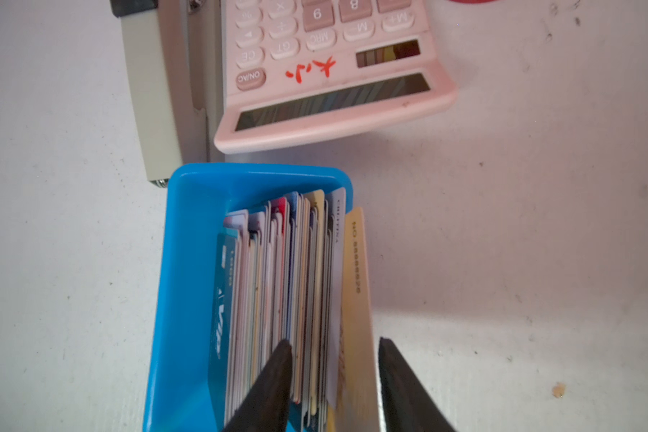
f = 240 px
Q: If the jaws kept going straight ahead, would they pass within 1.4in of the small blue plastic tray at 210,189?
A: nope
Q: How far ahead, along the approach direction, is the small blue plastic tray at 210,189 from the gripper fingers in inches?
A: ~2.3in
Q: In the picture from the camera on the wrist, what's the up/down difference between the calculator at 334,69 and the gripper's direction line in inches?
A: up by 3.7in
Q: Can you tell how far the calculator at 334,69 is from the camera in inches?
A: ~5.2in
